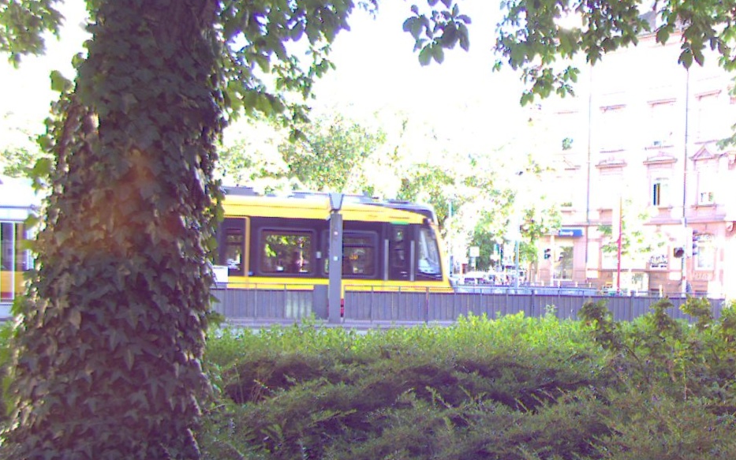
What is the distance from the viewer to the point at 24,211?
12.0 ft

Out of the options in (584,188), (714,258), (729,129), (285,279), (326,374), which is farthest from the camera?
(584,188)

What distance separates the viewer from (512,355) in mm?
5847

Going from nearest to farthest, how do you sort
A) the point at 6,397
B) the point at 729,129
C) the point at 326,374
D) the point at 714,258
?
the point at 6,397 → the point at 326,374 → the point at 729,129 → the point at 714,258

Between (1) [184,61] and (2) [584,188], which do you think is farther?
(2) [584,188]

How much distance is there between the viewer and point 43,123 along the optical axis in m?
3.77

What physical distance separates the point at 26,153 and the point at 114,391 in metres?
1.10

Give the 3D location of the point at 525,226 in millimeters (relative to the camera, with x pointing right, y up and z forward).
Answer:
(10017, 202, 48434)

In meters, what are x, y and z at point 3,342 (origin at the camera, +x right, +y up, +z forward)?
(-1.50, -0.45, 3.42)

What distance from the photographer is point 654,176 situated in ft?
154

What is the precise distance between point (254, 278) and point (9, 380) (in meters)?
18.3

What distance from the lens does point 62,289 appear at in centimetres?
339

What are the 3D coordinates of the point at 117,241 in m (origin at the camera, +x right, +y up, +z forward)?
(-1.05, -0.05, 3.49)

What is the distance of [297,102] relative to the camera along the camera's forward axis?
24.5 ft

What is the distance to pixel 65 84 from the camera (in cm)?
359

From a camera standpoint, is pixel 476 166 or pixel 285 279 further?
pixel 476 166

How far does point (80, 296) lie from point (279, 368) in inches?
103

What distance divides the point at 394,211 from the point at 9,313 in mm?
18974

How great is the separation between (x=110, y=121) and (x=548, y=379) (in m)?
3.41

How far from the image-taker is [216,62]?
436 cm

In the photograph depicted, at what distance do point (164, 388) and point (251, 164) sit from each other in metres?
34.2

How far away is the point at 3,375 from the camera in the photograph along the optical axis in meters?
3.44

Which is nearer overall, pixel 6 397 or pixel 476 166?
pixel 6 397
